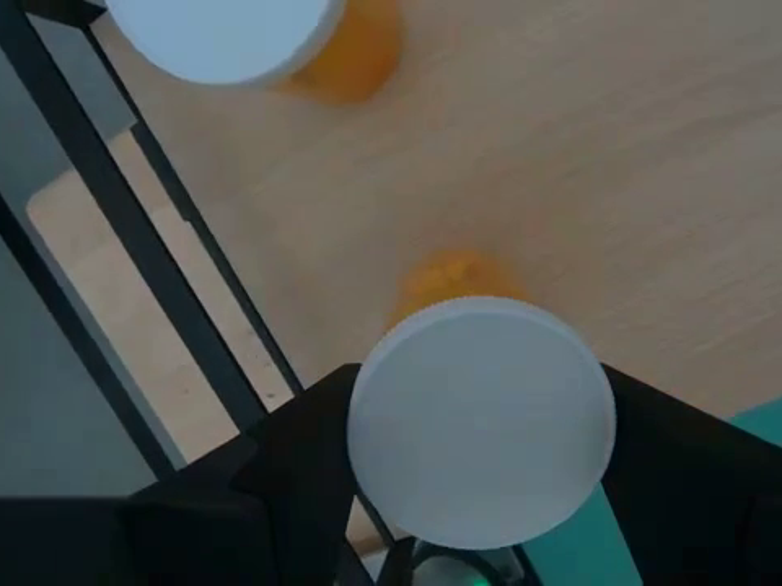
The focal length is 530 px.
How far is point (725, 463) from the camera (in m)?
0.064
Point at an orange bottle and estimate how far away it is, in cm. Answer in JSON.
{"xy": [483, 415], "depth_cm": 8.5}
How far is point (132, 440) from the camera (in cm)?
148.8
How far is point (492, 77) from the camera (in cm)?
14.5
